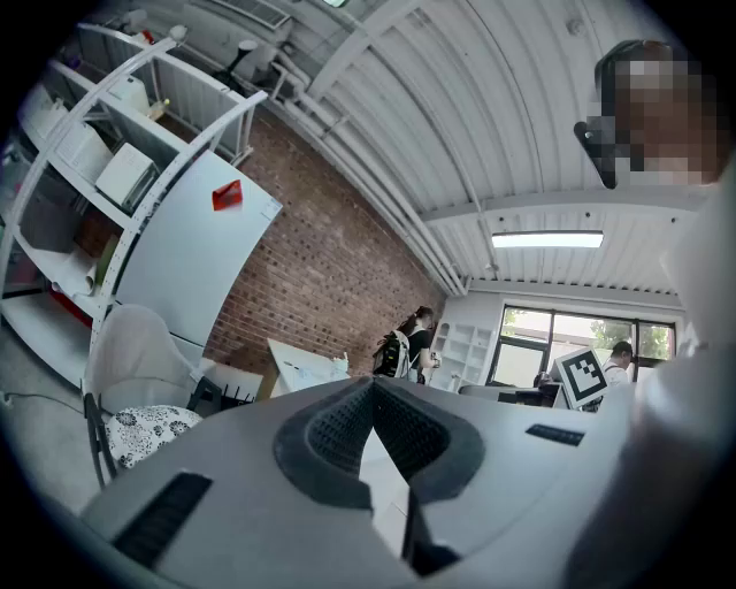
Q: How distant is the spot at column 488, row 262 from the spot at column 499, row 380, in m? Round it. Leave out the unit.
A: 2.22
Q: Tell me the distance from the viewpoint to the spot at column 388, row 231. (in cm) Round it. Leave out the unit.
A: 230
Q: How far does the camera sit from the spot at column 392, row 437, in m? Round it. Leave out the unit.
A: 0.08
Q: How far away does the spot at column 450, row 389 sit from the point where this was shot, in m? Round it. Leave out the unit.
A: 2.57
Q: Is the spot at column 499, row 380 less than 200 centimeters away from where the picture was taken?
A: nope
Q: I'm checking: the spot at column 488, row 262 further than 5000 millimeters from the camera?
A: nope
